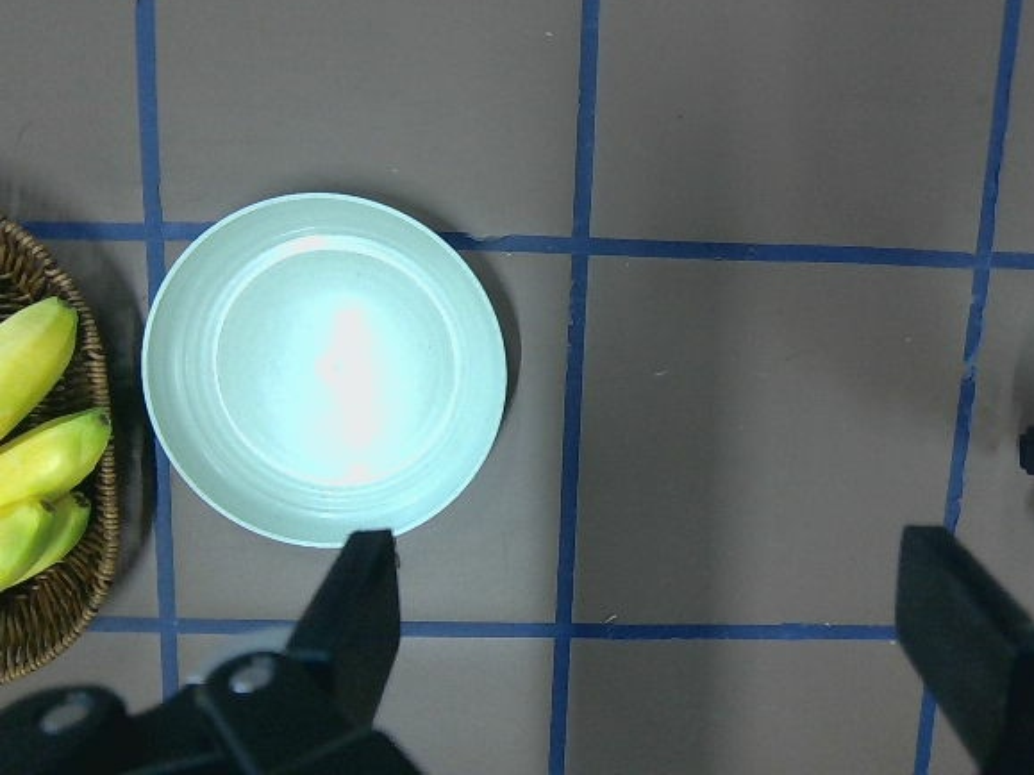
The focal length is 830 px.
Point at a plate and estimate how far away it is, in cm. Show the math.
Pixel: (324, 366)
Opposite edges: (147, 405), (500, 332)
Size in pixels = √((500 − 147)² + (405 − 332)²) = 360 px
Actual size ≈ 19.4 cm
Distance from the camera = focal length × actual size / size in pixels = 830 × 19.4 / 360 = 44.7 cm
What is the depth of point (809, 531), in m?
0.51
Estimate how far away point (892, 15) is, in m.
0.46
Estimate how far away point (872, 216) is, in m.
0.48
